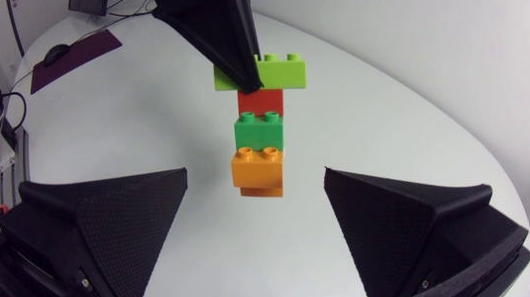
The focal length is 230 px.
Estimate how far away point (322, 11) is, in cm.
66.0
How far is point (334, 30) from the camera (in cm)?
66.4
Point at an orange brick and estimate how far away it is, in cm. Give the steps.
Location: (258, 166)
Endpoints: (232, 168), (281, 168)
Apparent span = 281 - 232 = 49 px
Physical span ~ 2.9 cm
Depth = focal length * physical span / apparent span = 230 * 2.9 / 49 = 13.6 cm
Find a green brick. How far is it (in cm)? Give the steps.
Location: (258, 129)
Endpoints: (235, 131), (282, 131)
Apparent span = 282 - 235 = 47 px
Physical span ~ 3.0 cm
Depth = focal length * physical span / apparent span = 230 * 3.0 / 47 = 14.7 cm
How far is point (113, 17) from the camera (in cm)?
80.8
